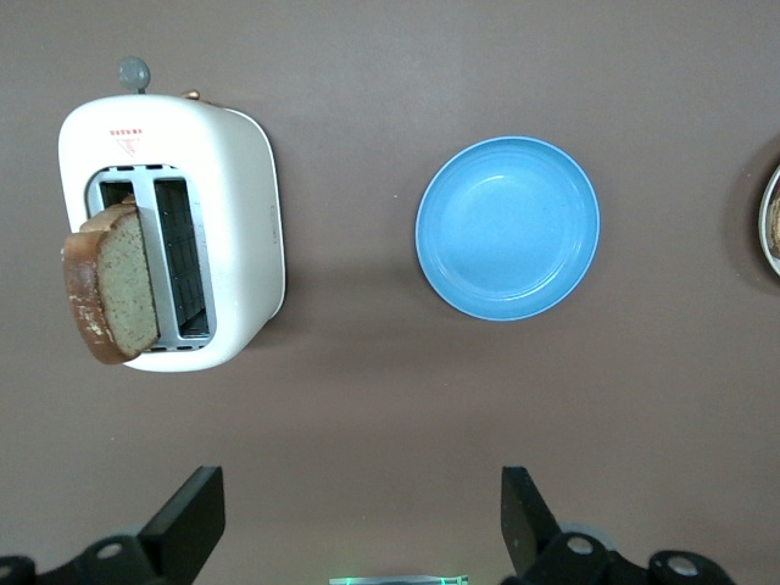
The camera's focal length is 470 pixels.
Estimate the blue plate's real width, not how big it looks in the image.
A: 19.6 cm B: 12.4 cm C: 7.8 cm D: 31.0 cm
A

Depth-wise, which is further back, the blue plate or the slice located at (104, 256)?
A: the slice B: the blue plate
B

